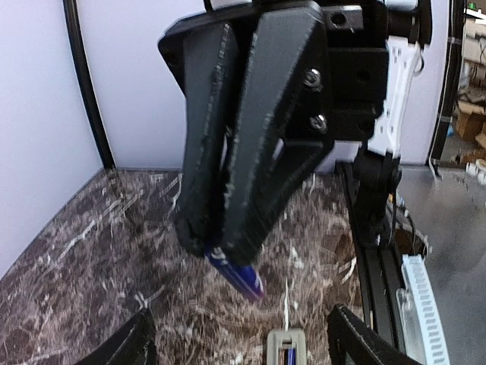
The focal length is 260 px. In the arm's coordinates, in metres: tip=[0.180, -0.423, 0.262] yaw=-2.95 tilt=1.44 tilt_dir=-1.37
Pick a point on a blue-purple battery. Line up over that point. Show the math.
Blue-purple battery: pixel (244, 277)
Going straight down, the gripper lands at: (243, 321)
Gap right in the picture ≈ 0.002 m
Gap up in the picture ≈ 0.002 m
Picture right, in the arm's axes = (cos(yaw), sin(yaw)) = (cos(-2.95), sin(-2.95)) = (-0.982, -0.190)
Picture up, in the arm's axes = (-sin(yaw), cos(yaw)) = (0.190, -0.982)
Move = gap right * picture right + gap up * picture up = 0.002 * (-0.982, -0.190) + 0.002 * (0.190, -0.982) = (-0.002, -0.002) m
New position = tip + move = (0.180, -0.423) + (-0.002, -0.002) = (0.178, -0.425) m
Distance to move = sqrt((-0.002)^2 + (-0.002)^2) = 0.003 m
Lined up to begin with (within 0.02 m)? 0.003 < 0.02, so yes
